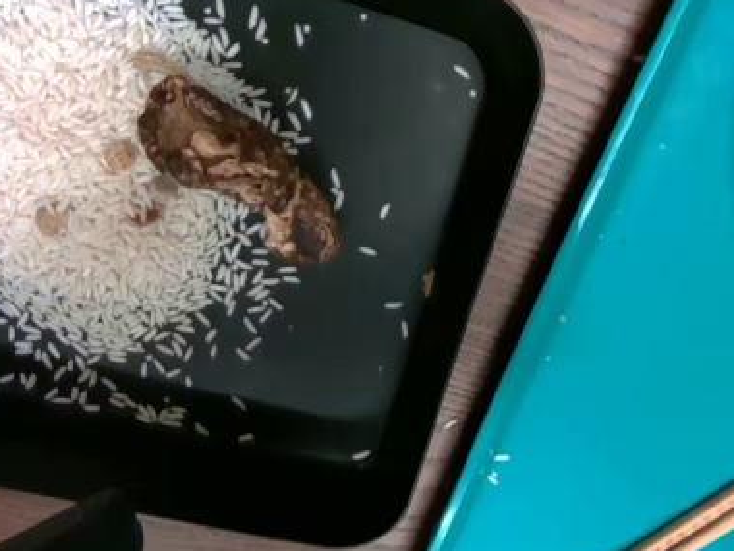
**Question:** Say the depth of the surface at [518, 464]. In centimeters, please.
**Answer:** 25.0

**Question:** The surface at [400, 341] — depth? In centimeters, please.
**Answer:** 23.7

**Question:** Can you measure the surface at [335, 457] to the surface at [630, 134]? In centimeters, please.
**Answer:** 16.5

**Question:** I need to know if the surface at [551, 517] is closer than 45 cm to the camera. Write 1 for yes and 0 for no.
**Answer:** 1

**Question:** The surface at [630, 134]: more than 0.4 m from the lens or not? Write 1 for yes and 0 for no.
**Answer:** 0

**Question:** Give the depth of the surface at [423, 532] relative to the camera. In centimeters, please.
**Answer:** 26.4

